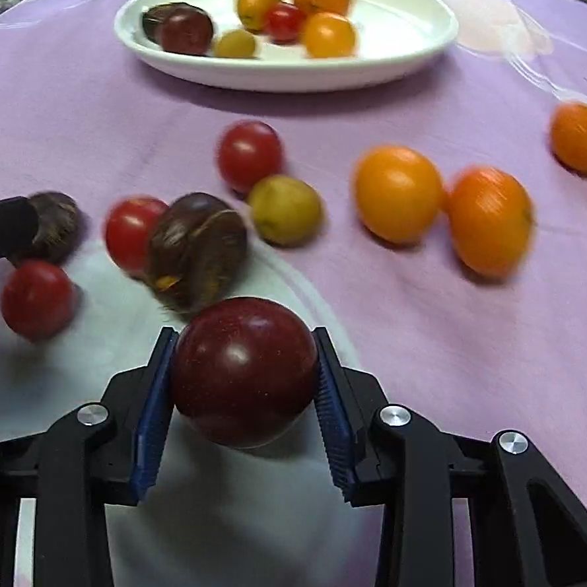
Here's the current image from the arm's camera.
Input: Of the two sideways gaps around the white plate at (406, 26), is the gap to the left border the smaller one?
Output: No
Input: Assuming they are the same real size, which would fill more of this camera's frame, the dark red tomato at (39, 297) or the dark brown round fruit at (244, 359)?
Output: The dark brown round fruit
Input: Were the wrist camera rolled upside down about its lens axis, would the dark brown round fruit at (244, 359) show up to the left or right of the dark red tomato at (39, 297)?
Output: Left
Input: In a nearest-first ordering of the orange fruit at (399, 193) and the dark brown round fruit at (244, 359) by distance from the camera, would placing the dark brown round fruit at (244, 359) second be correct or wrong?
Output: Wrong
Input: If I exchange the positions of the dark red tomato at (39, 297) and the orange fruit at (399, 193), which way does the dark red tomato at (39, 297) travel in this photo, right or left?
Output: Right
